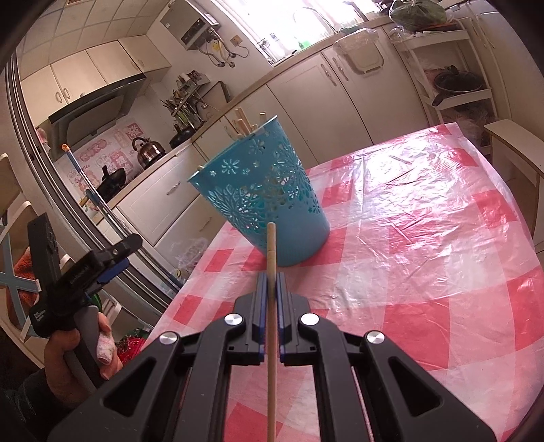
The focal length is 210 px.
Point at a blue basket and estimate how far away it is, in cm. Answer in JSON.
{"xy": [257, 183], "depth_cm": 19.3}
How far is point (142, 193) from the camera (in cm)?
105.6
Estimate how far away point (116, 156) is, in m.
1.344
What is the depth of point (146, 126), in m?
1.578
